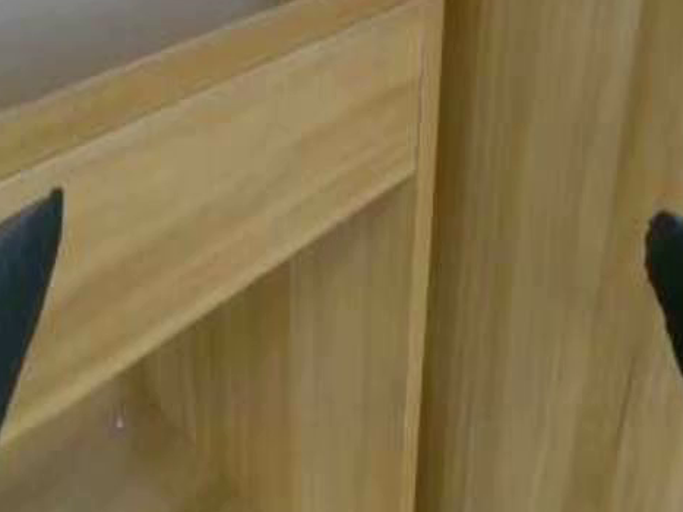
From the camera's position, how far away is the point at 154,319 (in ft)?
0.91

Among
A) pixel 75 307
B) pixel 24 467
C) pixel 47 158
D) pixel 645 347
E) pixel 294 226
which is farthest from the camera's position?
pixel 24 467

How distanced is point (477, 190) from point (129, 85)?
0.29 m

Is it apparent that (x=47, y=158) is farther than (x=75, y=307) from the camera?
No

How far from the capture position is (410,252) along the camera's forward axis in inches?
15.84

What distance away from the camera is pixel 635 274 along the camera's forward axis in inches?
16.48

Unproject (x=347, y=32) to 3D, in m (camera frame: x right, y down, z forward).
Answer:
(0.002, -0.076, 0.322)

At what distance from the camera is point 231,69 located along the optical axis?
0.905 ft

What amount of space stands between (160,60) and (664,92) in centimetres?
26.4

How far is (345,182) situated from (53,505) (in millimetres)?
436

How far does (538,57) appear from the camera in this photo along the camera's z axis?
1.373ft

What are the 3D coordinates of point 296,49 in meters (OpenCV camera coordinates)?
(-0.020, -0.066, 0.300)

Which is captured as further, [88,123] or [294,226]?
[294,226]

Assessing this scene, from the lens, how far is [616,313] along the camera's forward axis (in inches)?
17.13

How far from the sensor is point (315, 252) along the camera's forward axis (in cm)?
46.1

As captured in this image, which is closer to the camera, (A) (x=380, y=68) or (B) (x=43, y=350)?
(B) (x=43, y=350)

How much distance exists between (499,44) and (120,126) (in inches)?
10.42

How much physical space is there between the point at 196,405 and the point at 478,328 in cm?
27.3

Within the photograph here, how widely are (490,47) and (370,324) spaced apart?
5.76 inches

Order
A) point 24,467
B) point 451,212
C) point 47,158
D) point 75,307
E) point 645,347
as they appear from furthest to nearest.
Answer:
point 24,467
point 451,212
point 645,347
point 75,307
point 47,158

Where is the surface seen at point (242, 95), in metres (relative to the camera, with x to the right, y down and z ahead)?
(-0.040, -0.048, 0.283)

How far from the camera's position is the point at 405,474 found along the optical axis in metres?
0.47

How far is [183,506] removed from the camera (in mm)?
640
